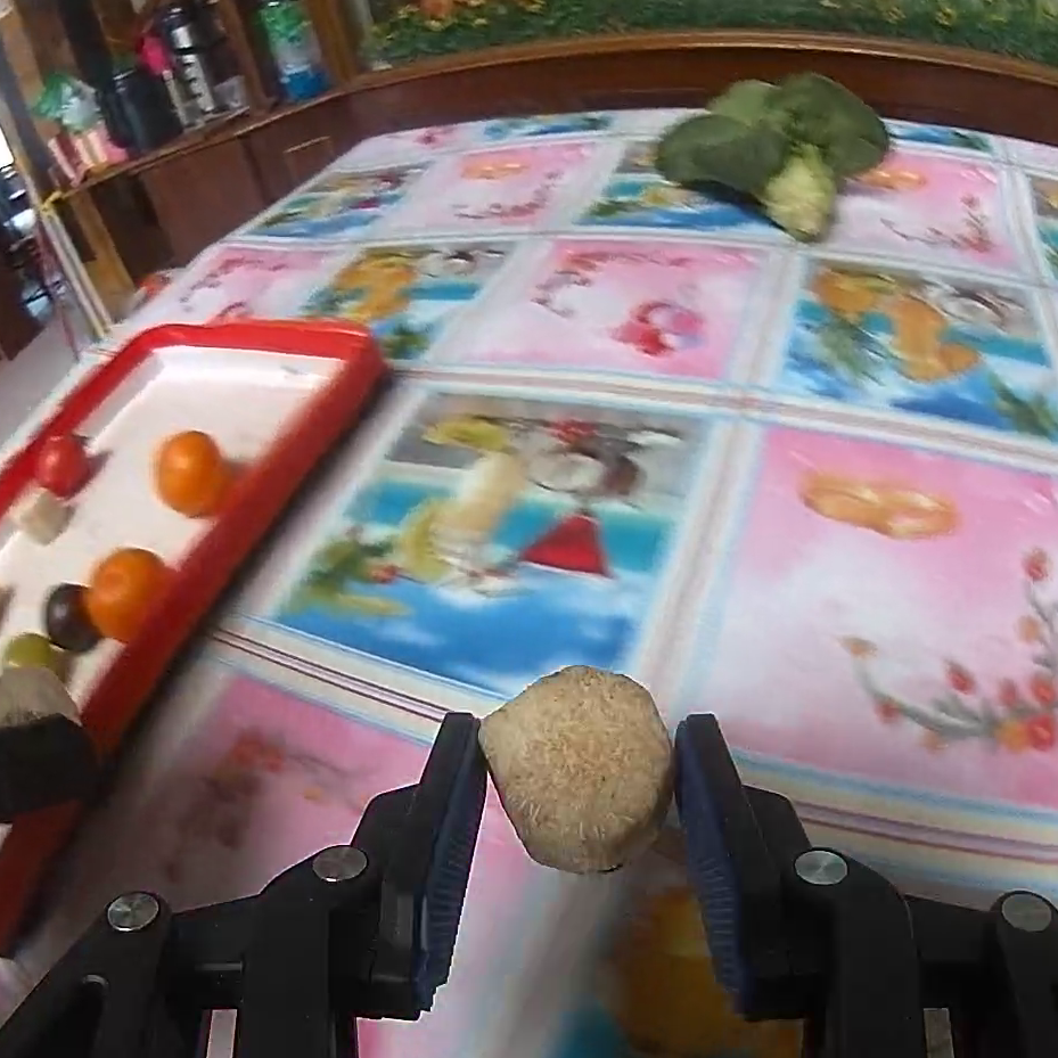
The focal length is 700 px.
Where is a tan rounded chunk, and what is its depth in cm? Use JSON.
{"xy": [580, 748], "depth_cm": 10.7}
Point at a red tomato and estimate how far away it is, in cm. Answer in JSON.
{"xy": [62, 466], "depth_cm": 28.8}
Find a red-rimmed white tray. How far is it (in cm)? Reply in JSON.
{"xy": [277, 388], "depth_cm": 31.8}
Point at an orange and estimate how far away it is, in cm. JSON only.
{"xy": [124, 584], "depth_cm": 20.8}
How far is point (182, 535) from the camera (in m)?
0.259
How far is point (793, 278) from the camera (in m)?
0.314
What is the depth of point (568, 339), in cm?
30.2
